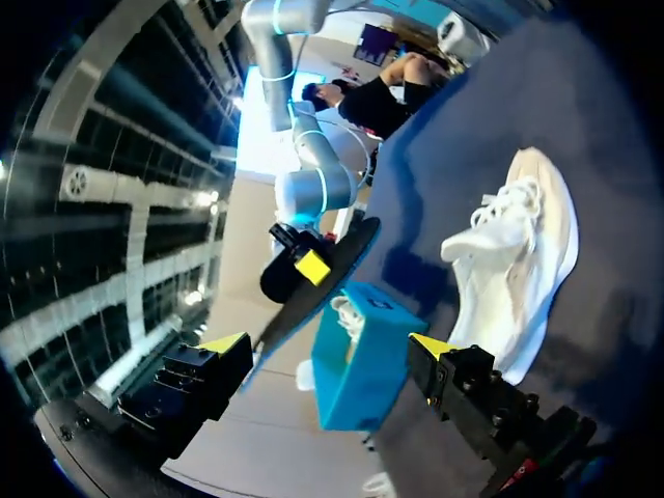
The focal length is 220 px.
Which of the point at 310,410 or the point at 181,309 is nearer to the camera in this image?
the point at 310,410

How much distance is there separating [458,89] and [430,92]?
76.3 cm

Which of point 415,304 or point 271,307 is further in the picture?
point 271,307

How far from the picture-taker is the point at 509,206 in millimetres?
165

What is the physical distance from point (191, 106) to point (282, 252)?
20.175ft

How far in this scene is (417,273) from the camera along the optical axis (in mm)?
479

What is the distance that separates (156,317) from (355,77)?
278.18 inches

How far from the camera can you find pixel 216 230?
253.19 inches

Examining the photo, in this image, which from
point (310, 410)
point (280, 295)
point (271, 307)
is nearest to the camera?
point (280, 295)

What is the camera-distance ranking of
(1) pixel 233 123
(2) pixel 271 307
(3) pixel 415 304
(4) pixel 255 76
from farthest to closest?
(1) pixel 233 123 > (2) pixel 271 307 > (4) pixel 255 76 > (3) pixel 415 304

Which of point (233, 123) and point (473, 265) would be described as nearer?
point (473, 265)

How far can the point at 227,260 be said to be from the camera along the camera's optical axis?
2.44 meters

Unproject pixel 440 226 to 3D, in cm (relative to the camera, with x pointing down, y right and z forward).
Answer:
(-6.0, 23.8, 42.8)

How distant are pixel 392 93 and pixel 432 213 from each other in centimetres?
117.5

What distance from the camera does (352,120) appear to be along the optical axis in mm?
1258

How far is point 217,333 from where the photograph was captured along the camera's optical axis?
2.25 meters

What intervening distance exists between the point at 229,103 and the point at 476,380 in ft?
24.48

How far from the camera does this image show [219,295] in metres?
2.59

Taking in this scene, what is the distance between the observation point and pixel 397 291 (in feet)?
1.81

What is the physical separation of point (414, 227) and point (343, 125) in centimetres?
190.7

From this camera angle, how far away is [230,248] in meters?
2.39

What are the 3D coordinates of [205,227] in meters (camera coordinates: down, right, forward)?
(-0.859, -3.990, 6.240)

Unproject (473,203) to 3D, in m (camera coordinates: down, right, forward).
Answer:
(-0.092, 0.263, 0.332)
